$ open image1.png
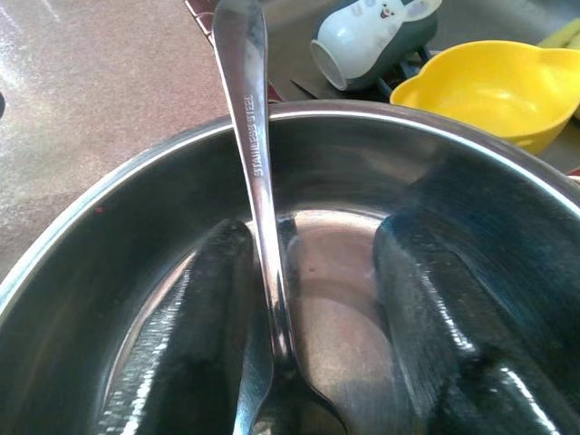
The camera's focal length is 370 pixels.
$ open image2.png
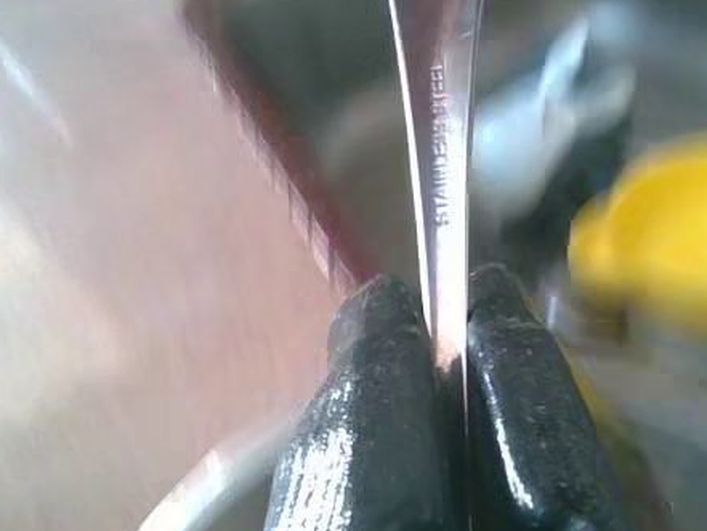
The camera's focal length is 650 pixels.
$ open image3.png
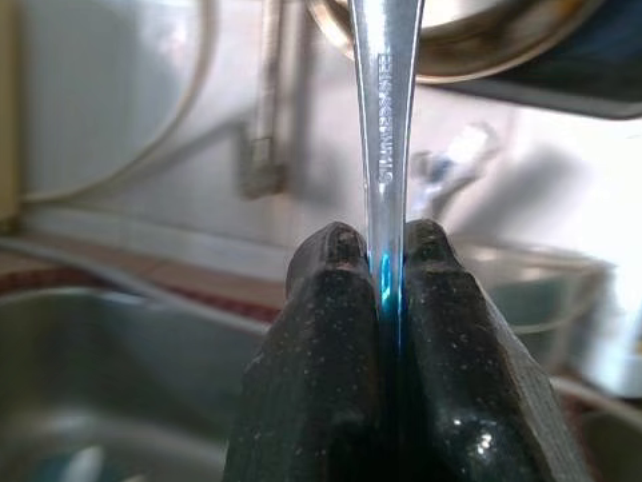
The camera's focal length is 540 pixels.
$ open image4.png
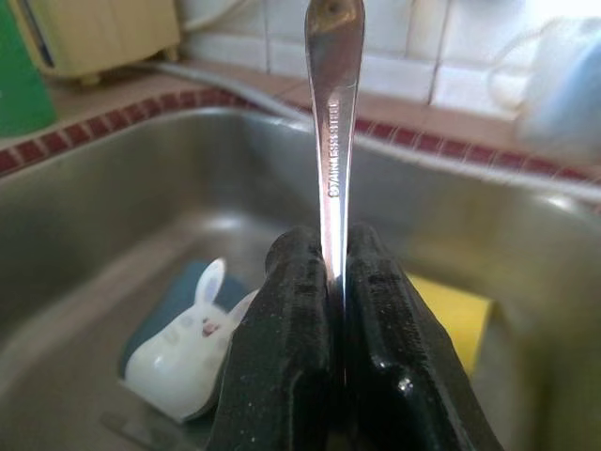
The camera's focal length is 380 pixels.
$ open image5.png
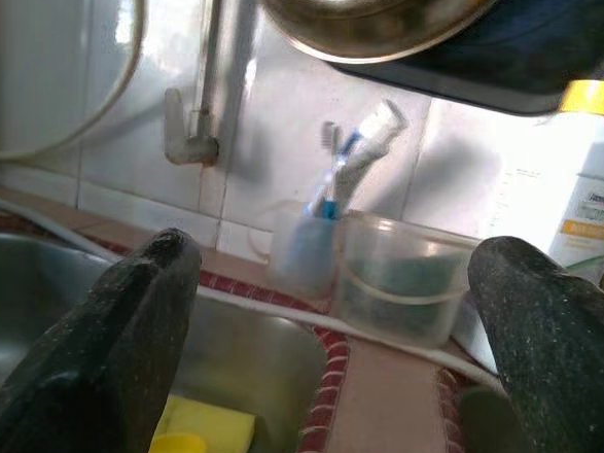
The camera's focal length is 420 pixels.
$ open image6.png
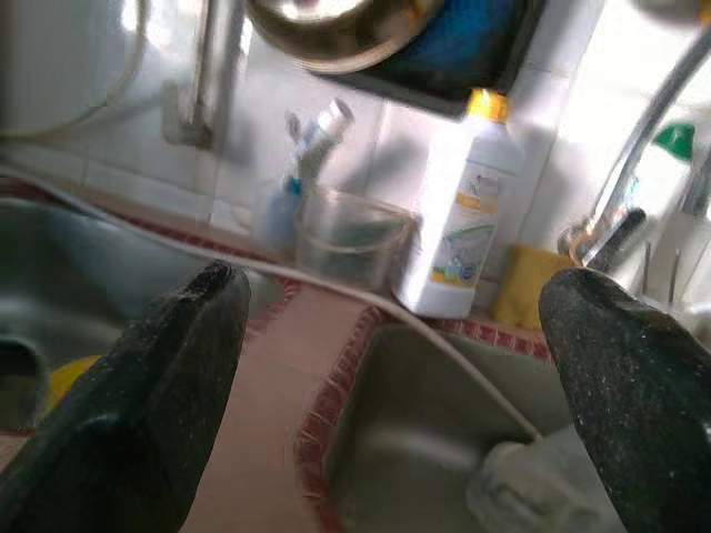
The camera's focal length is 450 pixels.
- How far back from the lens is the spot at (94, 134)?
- 59 cm.
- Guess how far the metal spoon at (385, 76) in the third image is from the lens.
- 9 cm.
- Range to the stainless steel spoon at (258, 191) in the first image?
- 10 cm.
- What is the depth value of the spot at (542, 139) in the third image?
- 46 cm.
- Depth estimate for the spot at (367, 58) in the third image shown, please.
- 10 cm.
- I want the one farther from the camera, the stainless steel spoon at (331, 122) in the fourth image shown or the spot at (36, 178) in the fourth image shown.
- The spot at (36, 178) in the fourth image shown.
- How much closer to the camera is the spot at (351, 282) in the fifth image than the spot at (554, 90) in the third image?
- 10 cm.
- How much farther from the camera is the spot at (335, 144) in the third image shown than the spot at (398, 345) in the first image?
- 42 cm.
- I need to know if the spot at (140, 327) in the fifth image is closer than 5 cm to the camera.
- No.
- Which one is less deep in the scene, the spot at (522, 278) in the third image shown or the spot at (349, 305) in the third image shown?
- The spot at (349, 305) in the third image shown.
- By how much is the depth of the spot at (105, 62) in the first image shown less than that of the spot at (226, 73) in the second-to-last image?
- 24 cm.
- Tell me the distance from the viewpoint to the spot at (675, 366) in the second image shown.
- 29 cm.
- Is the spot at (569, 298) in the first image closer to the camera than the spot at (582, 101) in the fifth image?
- Yes.
